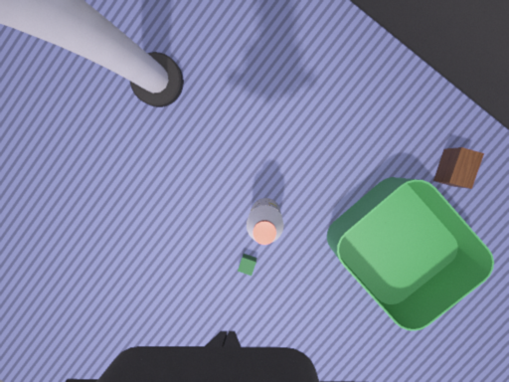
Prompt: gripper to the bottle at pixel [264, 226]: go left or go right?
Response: I'd say right.

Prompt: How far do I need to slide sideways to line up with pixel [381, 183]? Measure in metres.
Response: 0.227 metres right, roughly.

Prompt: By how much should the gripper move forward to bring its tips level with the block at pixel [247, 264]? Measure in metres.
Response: About 0.368 metres, forward only.

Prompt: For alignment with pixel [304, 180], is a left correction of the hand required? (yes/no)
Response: no

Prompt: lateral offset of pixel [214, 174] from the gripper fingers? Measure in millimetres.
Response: 65 millimetres left or so.

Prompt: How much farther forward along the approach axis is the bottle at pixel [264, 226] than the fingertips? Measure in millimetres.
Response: 225 millimetres.

